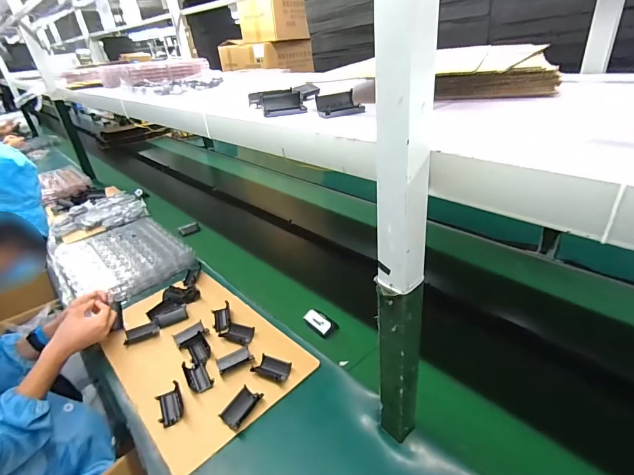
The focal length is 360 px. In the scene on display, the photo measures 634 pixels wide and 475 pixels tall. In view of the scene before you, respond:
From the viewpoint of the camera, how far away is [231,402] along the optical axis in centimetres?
64.7

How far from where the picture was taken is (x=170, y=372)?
2.344ft

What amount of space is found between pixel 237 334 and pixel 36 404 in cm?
38.6

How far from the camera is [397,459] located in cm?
52.9

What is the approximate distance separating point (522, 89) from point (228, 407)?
740 mm

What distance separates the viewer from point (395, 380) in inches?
19.42

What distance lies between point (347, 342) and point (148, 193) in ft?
4.274

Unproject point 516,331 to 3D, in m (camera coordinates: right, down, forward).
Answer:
(0.437, 0.208, 0.769)

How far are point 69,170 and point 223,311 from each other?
153.5cm

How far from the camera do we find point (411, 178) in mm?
350

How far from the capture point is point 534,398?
0.738m

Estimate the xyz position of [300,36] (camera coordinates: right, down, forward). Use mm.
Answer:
(-92, -1170, 2090)

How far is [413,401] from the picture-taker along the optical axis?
1.717ft

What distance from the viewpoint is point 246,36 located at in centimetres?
212.9

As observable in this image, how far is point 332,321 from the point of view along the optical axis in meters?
0.803

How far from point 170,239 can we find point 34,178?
1.601ft

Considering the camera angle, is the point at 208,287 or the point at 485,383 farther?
the point at 208,287

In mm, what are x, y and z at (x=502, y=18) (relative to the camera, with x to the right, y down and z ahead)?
(605, -711, 1142)

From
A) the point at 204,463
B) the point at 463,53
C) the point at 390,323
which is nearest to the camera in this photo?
the point at 390,323

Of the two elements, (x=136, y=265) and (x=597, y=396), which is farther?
(x=136, y=265)

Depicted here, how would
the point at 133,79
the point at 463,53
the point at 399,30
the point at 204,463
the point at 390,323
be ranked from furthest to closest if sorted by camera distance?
the point at 133,79, the point at 463,53, the point at 204,463, the point at 390,323, the point at 399,30

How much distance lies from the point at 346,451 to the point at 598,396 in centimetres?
47.6

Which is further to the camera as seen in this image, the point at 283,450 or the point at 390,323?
the point at 283,450
